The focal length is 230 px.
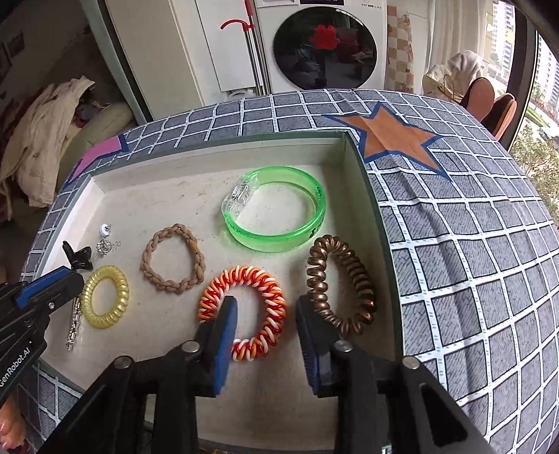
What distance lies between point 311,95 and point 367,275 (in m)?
0.29

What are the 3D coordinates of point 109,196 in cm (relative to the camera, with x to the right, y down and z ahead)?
(-20.2, -4.1, 22.1)

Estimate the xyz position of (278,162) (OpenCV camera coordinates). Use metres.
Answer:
(-0.001, -0.058, 0.203)

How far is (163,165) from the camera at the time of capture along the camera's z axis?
0.671 ft

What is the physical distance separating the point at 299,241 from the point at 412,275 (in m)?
0.08

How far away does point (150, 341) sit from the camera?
121 millimetres

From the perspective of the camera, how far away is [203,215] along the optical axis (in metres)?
0.18

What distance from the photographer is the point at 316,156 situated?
0.640ft

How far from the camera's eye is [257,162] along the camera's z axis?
0.20 metres

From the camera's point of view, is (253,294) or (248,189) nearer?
(253,294)

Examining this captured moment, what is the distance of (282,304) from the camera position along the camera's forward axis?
12.2 cm

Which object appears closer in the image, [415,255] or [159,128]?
[415,255]

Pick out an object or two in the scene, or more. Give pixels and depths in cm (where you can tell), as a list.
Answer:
- green bangle (274,210)
- yellow coil hair tie (106,302)
- orange star (391,135): 23.0 cm
- beige braided band (172,259)
- shallow white tray (166,177): 21.4 cm
- silver star hair clip (74,323): 12.5 cm

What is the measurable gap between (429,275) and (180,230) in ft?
0.60

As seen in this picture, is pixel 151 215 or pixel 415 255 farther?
pixel 151 215

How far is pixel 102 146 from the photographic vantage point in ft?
1.09

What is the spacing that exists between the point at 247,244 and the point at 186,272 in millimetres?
47

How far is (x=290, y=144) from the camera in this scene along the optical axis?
7.45 inches
